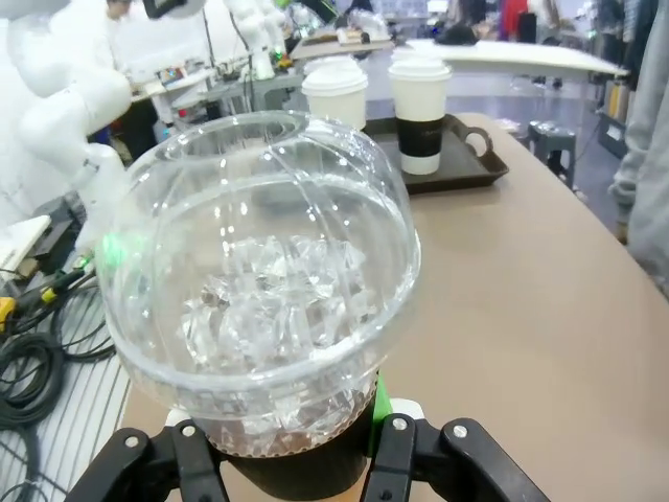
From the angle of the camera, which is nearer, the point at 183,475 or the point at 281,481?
the point at 183,475

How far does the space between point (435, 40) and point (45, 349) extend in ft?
6.897

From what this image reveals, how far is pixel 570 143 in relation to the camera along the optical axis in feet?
6.259

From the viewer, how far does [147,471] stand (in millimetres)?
82

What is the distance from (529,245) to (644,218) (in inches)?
9.02

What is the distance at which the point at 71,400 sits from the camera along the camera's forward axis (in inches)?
18.72

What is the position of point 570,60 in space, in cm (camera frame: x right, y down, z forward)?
(128.7, -109.0, 158.3)

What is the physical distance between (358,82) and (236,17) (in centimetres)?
200.1

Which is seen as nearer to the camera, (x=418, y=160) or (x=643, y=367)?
(x=643, y=367)

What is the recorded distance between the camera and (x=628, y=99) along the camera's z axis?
6.940ft

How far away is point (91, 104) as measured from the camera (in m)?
0.553

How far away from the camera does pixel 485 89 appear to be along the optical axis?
13.534 feet

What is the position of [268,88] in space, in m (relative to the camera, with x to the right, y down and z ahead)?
(-0.395, -1.005, 2.051)

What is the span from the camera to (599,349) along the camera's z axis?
293mm

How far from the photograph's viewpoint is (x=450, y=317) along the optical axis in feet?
1.167

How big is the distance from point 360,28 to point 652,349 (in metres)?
2.464

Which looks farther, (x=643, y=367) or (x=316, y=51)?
(x=316, y=51)
